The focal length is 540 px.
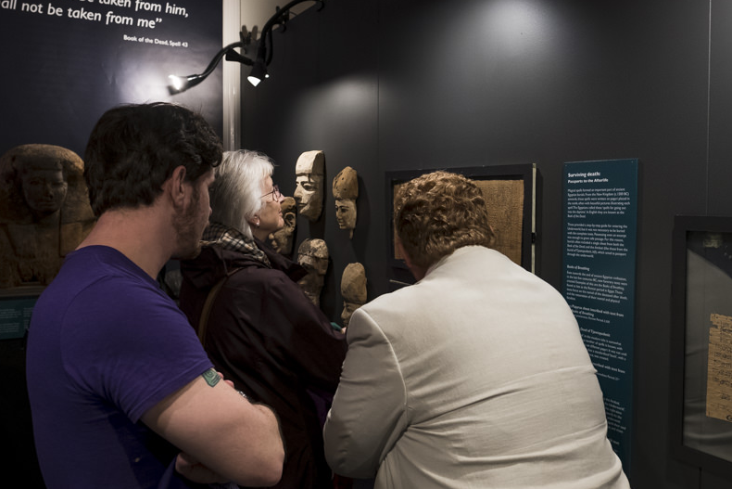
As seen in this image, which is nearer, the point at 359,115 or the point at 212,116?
the point at 359,115

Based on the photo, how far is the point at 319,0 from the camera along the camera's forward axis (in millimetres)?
3794

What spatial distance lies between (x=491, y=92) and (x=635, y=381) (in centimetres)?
132

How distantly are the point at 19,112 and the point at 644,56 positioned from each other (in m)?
3.71

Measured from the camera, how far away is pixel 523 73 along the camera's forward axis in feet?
7.22

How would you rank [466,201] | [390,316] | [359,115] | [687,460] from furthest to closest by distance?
[359,115]
[687,460]
[466,201]
[390,316]

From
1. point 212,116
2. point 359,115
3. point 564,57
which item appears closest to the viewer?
point 564,57

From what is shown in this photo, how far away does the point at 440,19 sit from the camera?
8.68ft

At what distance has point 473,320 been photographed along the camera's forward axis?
3.74 feet

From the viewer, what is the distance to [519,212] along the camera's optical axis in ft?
7.30

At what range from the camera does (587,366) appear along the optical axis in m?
1.22

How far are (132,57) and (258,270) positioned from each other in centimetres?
300

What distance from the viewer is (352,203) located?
3450 mm

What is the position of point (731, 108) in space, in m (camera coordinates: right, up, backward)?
(1.08, 0.40, -1.51)

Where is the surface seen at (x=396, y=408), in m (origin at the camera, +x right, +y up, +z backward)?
(0.07, -0.35, -1.17)

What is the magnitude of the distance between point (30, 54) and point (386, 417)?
12.2 ft

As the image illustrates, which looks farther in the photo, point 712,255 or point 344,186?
point 344,186

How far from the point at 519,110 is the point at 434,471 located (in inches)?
62.3

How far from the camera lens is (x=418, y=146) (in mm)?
2876

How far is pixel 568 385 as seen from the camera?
1.16 m

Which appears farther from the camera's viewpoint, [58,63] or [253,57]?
[253,57]

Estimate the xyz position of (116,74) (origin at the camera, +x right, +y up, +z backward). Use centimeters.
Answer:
(-176, 120, -393)

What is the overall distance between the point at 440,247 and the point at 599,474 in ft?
2.01
